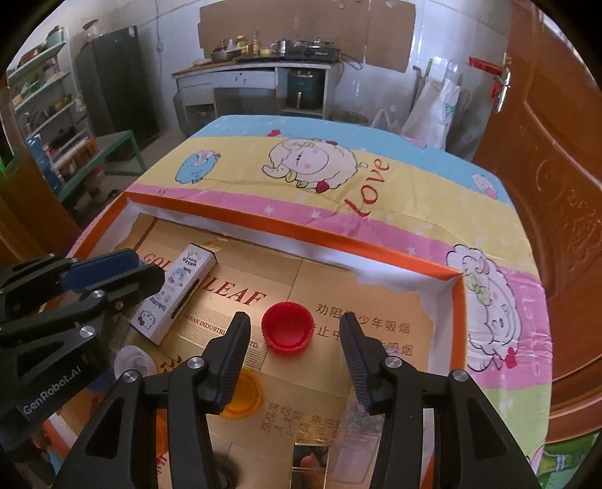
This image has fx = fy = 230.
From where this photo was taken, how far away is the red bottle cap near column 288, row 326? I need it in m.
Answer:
The red bottle cap near column 288, row 326 sits about 0.135 metres away.
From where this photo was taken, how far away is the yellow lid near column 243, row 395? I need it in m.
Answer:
The yellow lid near column 243, row 395 sits about 0.110 metres away.
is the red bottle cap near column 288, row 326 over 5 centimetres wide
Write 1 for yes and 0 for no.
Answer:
0
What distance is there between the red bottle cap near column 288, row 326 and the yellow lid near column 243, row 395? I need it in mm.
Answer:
Around 50 millimetres, point to point.
